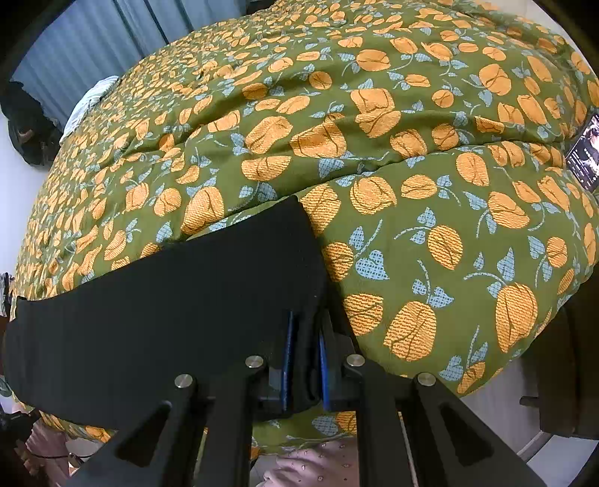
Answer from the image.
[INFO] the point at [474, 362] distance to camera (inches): 4.3
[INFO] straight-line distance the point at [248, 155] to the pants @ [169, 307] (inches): 5.8
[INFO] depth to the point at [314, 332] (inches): 4.2
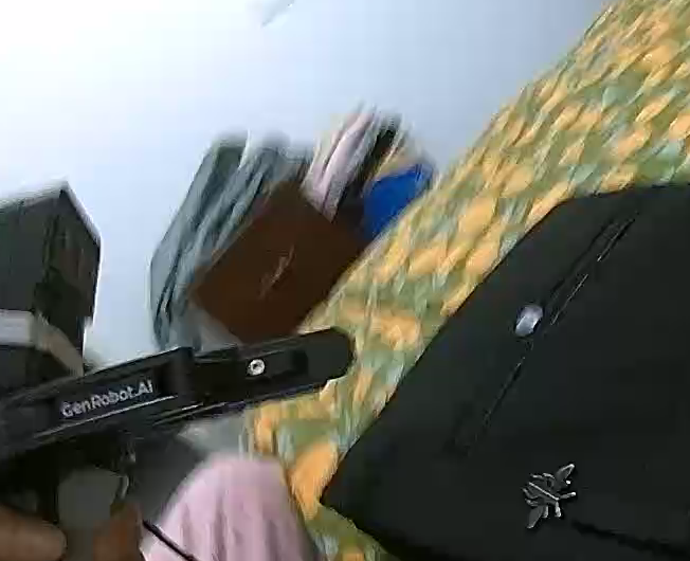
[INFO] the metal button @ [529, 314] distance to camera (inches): 9.8
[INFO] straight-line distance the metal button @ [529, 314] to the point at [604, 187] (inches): 8.8
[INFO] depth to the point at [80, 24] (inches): 72.4
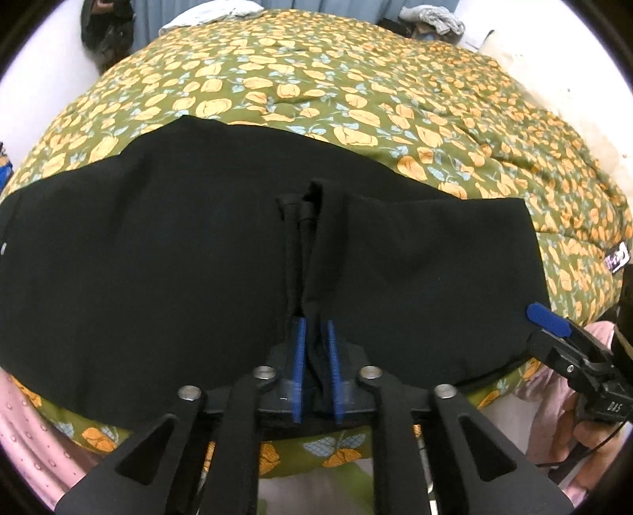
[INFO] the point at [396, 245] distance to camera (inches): 5.8
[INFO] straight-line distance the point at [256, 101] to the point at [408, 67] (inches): 25.8
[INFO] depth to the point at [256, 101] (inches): 10.4
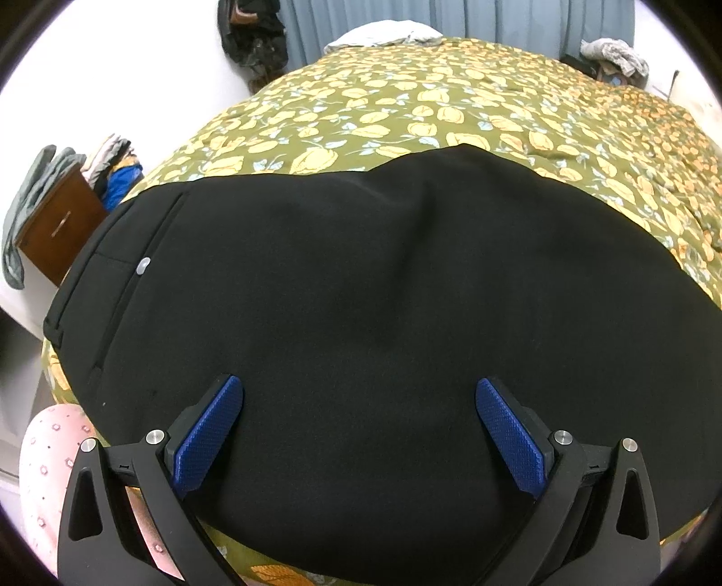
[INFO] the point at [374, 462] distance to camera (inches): 3.3
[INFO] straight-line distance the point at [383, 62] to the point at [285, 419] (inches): 31.3
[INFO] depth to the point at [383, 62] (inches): 20.8
